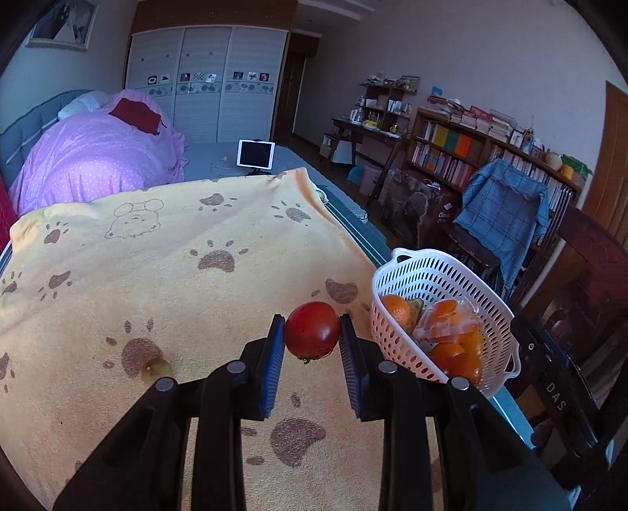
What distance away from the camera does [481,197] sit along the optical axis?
1.292 meters

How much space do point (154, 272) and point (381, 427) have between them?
28.9 centimetres

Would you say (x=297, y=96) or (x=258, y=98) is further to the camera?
(x=297, y=96)

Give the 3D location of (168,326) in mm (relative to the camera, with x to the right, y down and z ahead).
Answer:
(-141, 66, 203)

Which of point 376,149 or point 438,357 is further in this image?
point 376,149

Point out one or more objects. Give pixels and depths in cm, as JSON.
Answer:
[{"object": "white basket", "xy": [428, 271], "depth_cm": 28.2}, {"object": "tomato", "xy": [312, 329], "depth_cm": 11.0}]

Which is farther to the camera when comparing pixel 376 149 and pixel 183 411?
pixel 376 149

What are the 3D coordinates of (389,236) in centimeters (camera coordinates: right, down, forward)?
(66.0, -19.8, 196.4)

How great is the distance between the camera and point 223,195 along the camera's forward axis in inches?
16.05

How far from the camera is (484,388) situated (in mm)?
148

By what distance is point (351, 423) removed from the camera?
0.169m

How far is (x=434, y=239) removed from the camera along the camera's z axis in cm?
143.5

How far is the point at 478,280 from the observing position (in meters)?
0.247

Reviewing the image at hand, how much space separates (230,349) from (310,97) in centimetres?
520.3

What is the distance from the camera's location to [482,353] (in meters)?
0.219

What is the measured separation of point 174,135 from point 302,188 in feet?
6.272

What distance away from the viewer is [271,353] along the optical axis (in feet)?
0.284

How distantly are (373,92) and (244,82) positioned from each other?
183.7 cm
